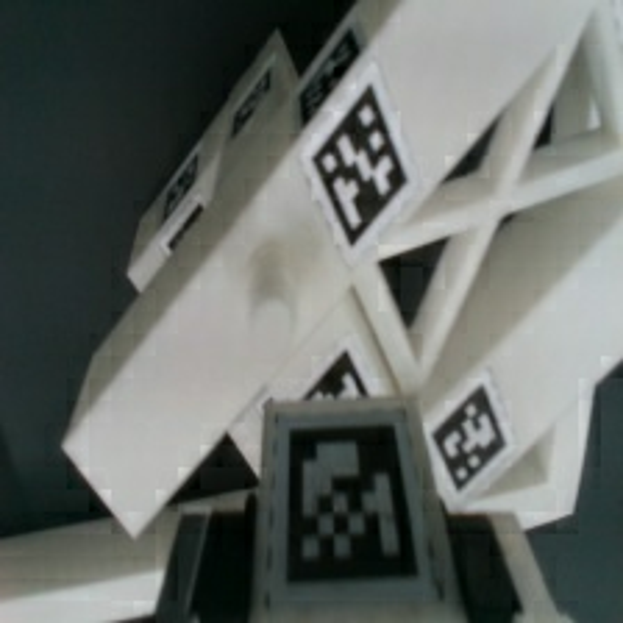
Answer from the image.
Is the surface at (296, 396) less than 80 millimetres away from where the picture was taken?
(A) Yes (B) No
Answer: (B)
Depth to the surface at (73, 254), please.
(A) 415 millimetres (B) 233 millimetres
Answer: (B)
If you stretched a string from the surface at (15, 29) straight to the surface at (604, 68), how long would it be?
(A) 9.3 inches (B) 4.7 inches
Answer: (A)
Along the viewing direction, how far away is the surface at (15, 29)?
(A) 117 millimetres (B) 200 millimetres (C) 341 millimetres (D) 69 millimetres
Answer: (B)
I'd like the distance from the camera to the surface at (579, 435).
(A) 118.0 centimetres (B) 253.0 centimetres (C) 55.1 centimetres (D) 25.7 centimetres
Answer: (D)
